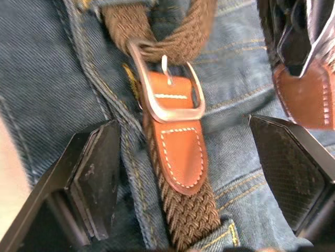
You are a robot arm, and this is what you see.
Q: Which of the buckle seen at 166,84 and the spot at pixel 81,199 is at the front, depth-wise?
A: The spot at pixel 81,199.
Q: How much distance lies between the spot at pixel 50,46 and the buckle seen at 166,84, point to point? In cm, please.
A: 5.5 centimetres.
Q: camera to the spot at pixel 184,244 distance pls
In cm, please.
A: 8.3 centimetres.
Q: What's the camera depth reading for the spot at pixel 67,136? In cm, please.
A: 8.5 centimetres.
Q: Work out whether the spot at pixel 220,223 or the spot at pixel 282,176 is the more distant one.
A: The spot at pixel 220,223.
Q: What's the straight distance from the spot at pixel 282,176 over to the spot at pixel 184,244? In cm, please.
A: 4.7 centimetres.
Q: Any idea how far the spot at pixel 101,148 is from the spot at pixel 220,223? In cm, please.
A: 6.7 centimetres.
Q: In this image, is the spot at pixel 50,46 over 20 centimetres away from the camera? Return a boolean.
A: False
